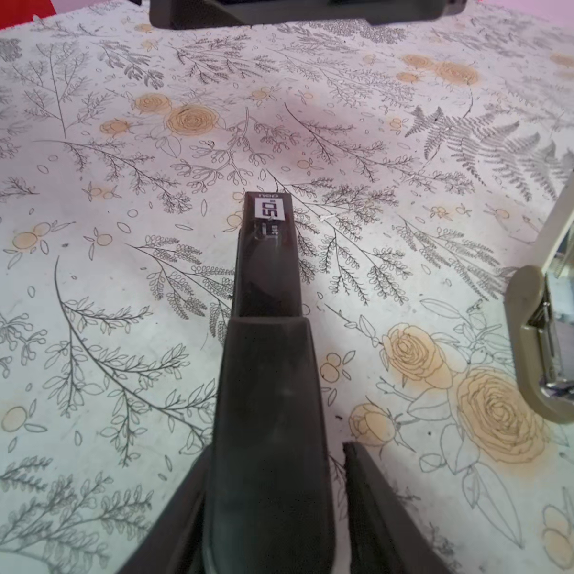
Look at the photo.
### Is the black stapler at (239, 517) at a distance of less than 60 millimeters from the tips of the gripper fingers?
yes

